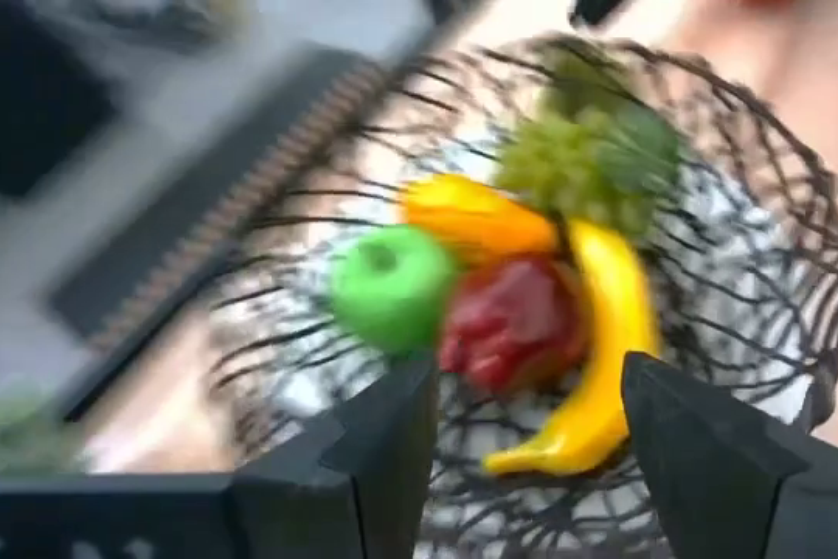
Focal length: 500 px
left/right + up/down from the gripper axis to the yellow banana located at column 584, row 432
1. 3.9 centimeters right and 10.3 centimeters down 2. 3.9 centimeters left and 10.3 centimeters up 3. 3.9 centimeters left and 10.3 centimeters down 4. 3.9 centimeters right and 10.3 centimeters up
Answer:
1
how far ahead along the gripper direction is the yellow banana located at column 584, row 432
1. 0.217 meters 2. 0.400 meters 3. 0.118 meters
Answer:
3
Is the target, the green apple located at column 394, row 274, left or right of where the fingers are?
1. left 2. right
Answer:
1
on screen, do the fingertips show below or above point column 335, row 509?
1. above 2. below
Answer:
1
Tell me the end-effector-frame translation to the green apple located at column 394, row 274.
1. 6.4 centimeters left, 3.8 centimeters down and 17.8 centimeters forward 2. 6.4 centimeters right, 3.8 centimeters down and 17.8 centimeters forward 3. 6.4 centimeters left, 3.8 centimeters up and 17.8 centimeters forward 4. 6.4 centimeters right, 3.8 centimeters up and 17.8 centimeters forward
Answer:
1
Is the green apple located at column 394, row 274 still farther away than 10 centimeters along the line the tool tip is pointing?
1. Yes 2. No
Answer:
1
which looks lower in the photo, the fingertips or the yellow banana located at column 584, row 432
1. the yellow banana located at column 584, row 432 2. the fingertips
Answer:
1
